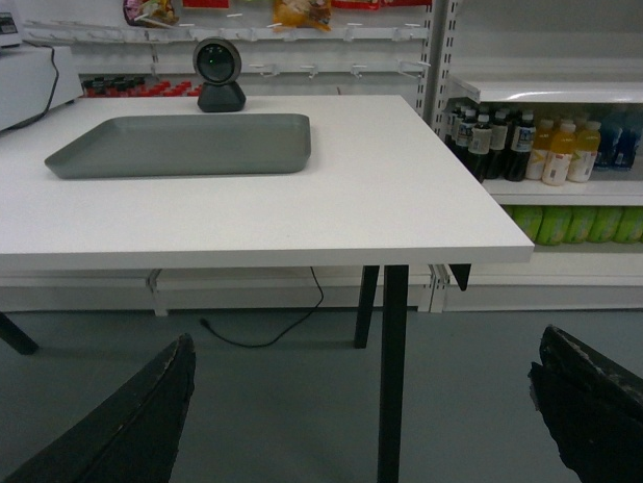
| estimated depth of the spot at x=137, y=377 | 8 centimeters. |
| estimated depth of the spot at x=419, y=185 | 53 centimeters. |
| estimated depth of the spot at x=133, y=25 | 134 centimeters. |
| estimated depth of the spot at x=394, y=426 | 75 centimeters. |
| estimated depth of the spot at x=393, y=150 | 65 centimeters. |
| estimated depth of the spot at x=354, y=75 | 144 centimeters. |
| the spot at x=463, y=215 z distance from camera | 46 centimeters. |
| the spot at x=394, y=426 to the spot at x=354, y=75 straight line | 115 centimeters. |
